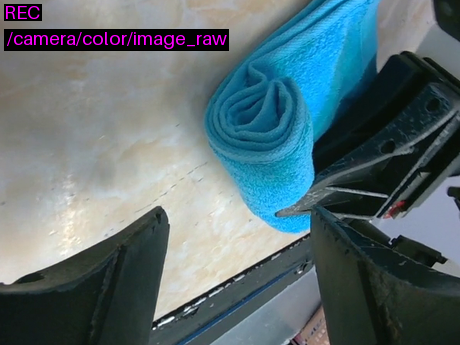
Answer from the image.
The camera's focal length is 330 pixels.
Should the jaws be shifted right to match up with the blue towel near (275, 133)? Yes.
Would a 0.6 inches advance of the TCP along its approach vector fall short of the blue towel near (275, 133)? Yes.
